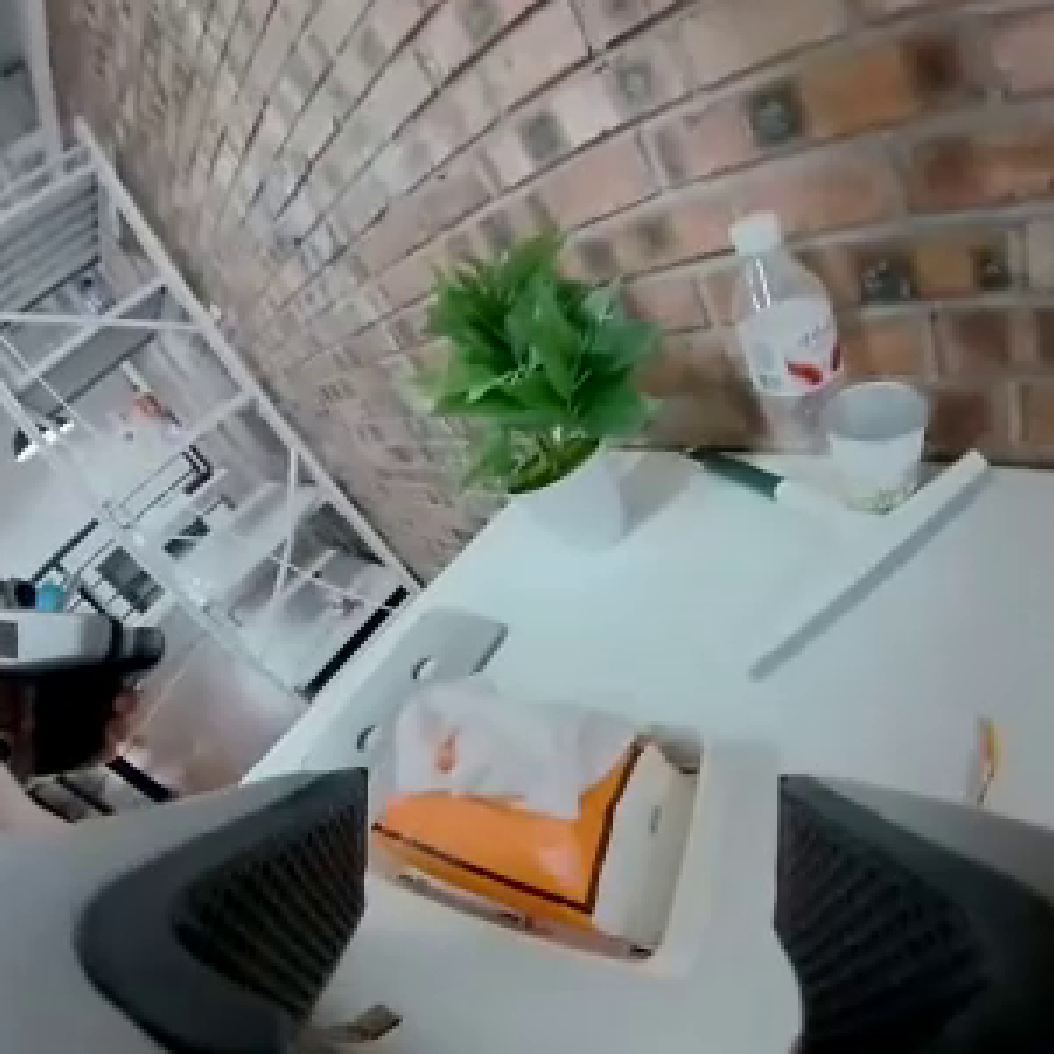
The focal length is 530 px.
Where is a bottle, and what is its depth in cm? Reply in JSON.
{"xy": [786, 355], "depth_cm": 33.6}
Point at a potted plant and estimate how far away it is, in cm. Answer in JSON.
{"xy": [534, 372], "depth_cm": 36.6}
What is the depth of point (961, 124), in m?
0.220
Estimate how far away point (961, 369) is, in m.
0.321
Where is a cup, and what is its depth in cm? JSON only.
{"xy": [877, 442], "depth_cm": 30.8}
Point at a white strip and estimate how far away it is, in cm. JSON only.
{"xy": [859, 558], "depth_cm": 32.7}
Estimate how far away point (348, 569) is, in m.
2.105
